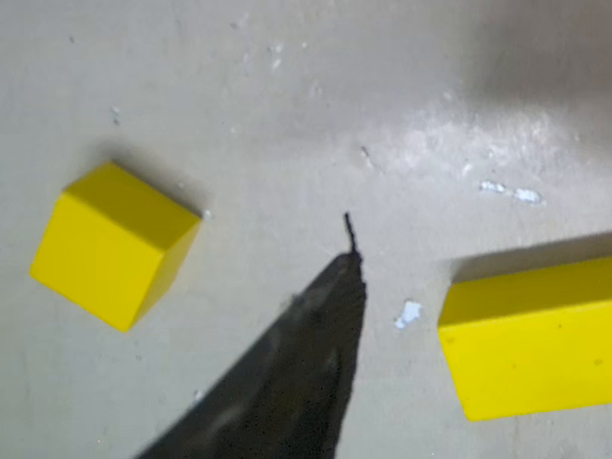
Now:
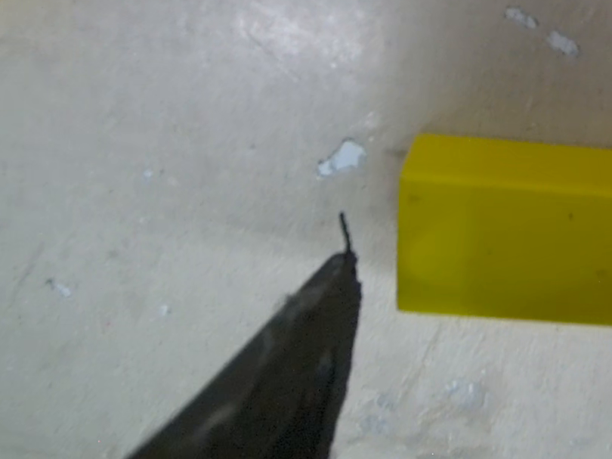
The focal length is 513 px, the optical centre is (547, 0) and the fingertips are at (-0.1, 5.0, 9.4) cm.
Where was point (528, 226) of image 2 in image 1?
[533, 341]
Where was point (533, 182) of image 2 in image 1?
[527, 308]
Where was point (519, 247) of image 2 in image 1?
[533, 358]
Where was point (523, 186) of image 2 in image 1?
[520, 313]
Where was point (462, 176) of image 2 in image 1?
[479, 315]
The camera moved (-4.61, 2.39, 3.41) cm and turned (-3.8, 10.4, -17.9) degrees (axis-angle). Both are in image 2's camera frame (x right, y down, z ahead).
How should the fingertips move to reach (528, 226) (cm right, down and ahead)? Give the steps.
Same point in image 1: (533, 341)
Lens distortion: small
Corrected for the turn = (533, 341) rotated by (3.8, -10.4, 17.9) degrees = (342, 272)
Shift in x = 342 - 528 = -186 px
Pixels from centre = 342 - 547 = -205 px
Depth = (focal length * move right - pixels from centre * move ahead) / shift = (513 * (-4.61) - (-205) * 3.41) / (-186) = (-2364.93 - (-699.05)) / (-186) = -1665.88 / (-186) = 9.0 cm
Right of the camera ~ -0.3 cm
Down from the camera ~ 3.7 cm
From the fingertips = (right, down, depth) - fingertips = (-0.3, 3.7, 9.0) - (-0.1, 5.0, 9.4) = (-0.2, -1.3, -0.4) cm
Between the fingers? maybe
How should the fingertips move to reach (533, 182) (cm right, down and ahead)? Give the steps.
Same point in image 1: (527, 308)
Lens distortion: small
Corrected for the turn = (527, 308) rotated by (3.8, -10.4, 17.9) degrees = (346, 240)
Shift in x = 346 - 533 = -187 px
Pixels from centre = 346 - 547 = -201 px
Depth = (focal length * move right - pixels from centre * move ahead) / shift = (513 * (-4.61) - (-201) * 3.41) / (-187) = (-2364.93 - (-685.41)) / (-187) = -1679.52 / (-187) = 9.0 cm
Right of the camera ~ -0.2 cm
Down from the camera ~ 3.0 cm
From the fingertips = (right, down, depth) - fingertips = (-0.2, 3.0, 9.0) - (-0.1, 5.0, 9.4) = (-0.1, -2.0, -0.4) cm
Between the fingers? no
